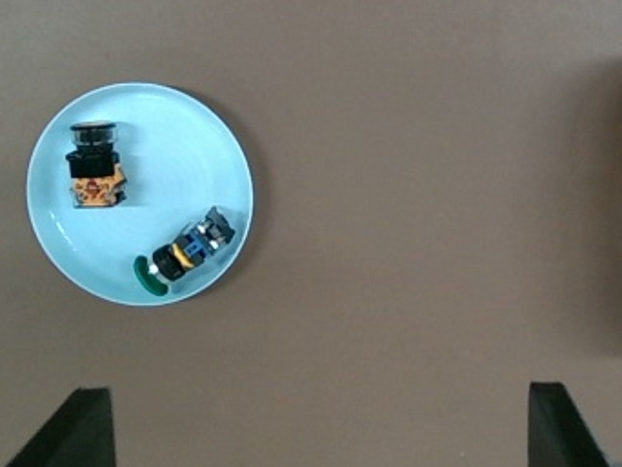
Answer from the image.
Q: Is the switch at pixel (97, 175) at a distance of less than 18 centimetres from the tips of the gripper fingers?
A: nope
